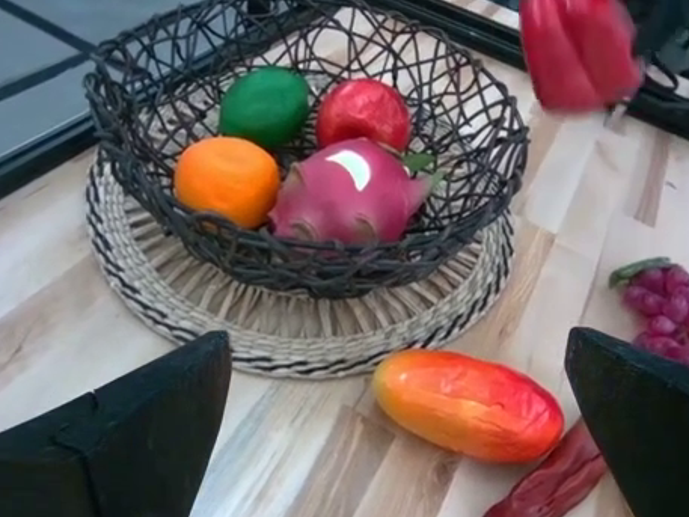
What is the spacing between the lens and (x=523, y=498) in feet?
0.921

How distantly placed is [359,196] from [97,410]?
0.256m

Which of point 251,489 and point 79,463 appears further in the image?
point 251,489

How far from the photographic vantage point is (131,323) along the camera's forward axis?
34.1cm

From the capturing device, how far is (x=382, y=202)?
0.319 metres

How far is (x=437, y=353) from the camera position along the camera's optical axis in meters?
0.304

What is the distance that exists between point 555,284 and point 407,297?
141 mm

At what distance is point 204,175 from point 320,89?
277 millimetres

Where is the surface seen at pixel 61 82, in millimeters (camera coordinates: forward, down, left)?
(1894, -677, 1088)

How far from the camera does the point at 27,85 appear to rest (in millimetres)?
1859

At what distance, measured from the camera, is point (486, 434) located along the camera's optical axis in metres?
0.277

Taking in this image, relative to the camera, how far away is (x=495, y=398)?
280 mm

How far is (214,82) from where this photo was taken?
50.6 cm

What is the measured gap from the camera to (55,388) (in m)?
0.304

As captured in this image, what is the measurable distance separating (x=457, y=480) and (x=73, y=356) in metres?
0.260

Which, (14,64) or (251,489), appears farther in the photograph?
(14,64)

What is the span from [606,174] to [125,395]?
0.582 m

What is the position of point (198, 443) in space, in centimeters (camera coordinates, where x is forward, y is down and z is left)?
(8.9, 3.4, 2.7)

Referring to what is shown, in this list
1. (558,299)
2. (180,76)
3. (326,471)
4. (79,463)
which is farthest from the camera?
(180,76)

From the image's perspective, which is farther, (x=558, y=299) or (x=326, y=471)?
(x=558, y=299)

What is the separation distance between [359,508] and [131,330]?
0.191 meters

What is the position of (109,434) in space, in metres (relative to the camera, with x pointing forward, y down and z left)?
(0.064, 0.023, 0.031)

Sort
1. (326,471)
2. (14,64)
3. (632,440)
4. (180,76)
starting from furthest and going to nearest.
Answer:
(14,64)
(180,76)
(326,471)
(632,440)
